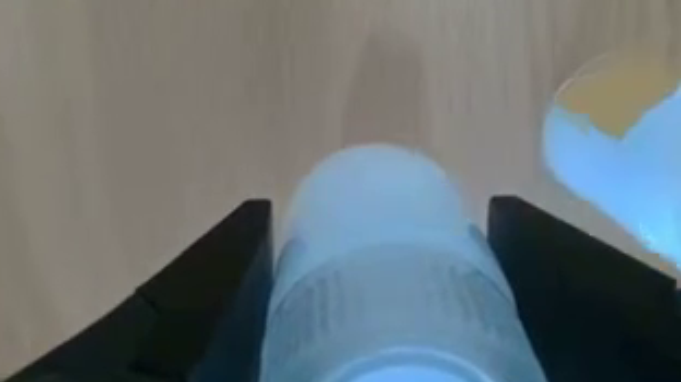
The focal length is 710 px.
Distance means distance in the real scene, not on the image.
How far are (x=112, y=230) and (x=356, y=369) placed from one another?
0.107m

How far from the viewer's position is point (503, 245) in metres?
0.098

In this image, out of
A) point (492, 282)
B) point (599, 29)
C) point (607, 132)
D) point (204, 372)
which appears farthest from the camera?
point (599, 29)

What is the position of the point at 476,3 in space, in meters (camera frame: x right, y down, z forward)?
(0.030, -0.042, 0.155)

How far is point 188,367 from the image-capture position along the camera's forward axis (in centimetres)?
6.3

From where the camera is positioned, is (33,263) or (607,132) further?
(33,263)

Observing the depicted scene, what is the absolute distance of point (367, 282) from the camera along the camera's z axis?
0.265 ft

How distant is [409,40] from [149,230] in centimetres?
7.3

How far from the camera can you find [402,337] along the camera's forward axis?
7.2cm

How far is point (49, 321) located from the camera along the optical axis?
167mm

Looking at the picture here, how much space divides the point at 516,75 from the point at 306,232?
3.25 inches

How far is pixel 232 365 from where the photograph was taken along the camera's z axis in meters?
0.079

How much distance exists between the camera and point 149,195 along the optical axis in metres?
0.160

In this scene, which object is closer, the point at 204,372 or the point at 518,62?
the point at 204,372

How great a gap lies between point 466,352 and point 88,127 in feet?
0.361

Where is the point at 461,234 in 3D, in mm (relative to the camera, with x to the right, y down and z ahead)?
(17, 6, 99)

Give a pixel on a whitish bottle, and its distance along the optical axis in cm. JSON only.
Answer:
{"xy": [389, 363], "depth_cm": 6.9}

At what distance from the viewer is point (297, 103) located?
0.157 metres
